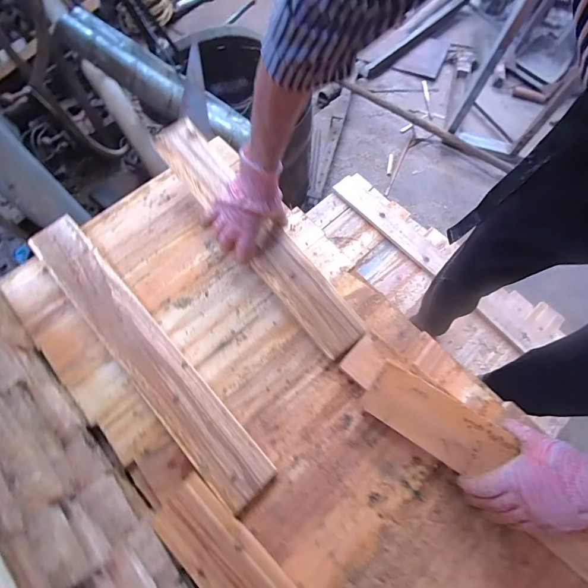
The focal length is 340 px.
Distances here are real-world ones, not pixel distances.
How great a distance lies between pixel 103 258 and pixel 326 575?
24.04 inches

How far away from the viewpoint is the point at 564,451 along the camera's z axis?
39.6 centimetres

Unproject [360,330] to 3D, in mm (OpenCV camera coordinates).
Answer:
(108, 59, 546)

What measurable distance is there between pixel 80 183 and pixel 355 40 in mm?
2005

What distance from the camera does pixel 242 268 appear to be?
0.605 metres

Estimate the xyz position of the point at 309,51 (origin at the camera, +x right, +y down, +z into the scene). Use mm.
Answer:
(13, -215, 300)

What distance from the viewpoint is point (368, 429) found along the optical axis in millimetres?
513

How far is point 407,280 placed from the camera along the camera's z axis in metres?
1.087

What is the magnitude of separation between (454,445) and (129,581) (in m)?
0.437

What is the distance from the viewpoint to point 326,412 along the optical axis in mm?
523

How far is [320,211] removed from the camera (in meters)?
1.188

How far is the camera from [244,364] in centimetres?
54.7

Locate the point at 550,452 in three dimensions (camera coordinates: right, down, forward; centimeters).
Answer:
(30.5, 18.9, 40.2)

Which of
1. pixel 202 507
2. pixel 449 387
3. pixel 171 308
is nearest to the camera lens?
pixel 202 507

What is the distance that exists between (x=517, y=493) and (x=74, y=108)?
2481mm

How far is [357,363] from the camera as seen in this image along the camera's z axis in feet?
1.745

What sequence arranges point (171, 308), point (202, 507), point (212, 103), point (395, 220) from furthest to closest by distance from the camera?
point (212, 103) → point (395, 220) → point (171, 308) → point (202, 507)

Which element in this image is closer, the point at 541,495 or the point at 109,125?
the point at 541,495

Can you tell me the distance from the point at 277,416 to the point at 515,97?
2.221 m

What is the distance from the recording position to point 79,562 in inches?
13.55

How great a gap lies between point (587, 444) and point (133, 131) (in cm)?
272.9

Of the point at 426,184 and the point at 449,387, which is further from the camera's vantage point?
the point at 426,184

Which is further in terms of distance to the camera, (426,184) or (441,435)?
(426,184)
